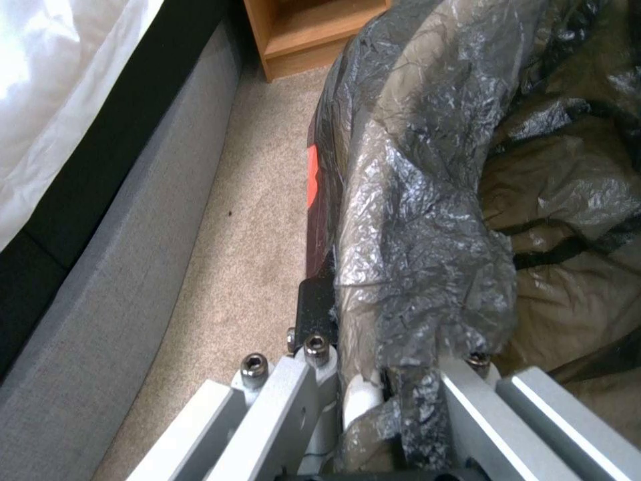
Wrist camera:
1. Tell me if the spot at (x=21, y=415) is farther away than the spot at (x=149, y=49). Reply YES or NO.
NO
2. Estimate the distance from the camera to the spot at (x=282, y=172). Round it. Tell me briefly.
78 cm.
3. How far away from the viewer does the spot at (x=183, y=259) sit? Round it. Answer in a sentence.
I'd estimate 68 cm.
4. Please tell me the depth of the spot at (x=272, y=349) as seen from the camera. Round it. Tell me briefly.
Depth: 55 cm.
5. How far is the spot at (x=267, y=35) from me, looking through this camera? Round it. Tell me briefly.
101 cm or so.
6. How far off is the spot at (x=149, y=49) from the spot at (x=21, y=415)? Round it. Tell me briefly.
Just about 48 cm.
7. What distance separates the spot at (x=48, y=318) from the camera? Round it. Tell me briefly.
About 44 cm from the camera.
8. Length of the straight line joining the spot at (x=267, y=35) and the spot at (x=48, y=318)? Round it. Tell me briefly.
roughly 82 cm
